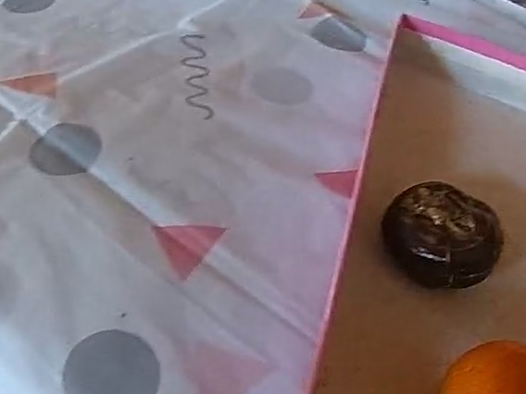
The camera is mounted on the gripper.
Trimming one side off the image so that the dark round fruit at pixel <442, 235> stays in, which side goes, the right or left?
[A] right [B] left
Answer:
[B] left
Which half of the frame is the better place to drop a tool that must not touch the dark round fruit at pixel <442, 235>, right or left?
[A] right [B] left
Answer:
[B] left
